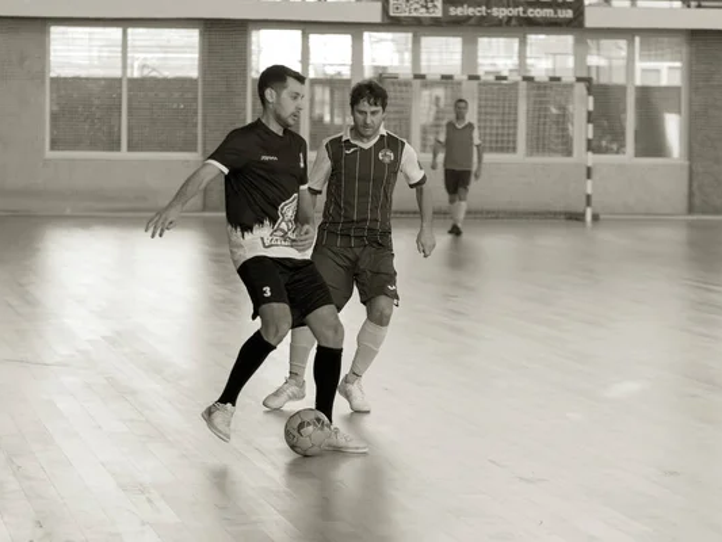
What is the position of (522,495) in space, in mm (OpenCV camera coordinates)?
(647, 899, 6799)

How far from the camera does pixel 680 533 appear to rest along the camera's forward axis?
20.0 feet

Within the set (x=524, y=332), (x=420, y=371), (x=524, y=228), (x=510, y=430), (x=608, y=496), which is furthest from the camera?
(x=524, y=228)

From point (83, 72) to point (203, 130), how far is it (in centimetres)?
237

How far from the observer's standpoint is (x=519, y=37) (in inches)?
1217

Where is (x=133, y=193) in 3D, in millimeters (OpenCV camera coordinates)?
(-4032, -1380, 30085)

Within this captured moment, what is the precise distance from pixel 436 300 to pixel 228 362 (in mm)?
4511

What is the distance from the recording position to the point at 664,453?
306 inches

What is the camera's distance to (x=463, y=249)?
21.6 m

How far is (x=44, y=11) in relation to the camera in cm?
2918

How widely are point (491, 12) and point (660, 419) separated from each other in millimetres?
22011

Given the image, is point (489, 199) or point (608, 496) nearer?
point (608, 496)

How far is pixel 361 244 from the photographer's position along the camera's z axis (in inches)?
363

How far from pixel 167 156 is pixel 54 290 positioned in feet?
48.6

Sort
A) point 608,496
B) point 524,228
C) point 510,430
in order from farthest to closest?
point 524,228
point 510,430
point 608,496

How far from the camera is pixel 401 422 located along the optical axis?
8.70 meters

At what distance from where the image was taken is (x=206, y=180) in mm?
7694

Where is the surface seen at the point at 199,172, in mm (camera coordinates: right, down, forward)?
(-734, -447, 7730)

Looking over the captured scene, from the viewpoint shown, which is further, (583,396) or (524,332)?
(524,332)

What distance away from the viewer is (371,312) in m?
9.19

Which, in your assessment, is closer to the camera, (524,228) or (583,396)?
(583,396)

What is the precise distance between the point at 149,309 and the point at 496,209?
17.3 metres

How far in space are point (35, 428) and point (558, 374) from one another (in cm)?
356
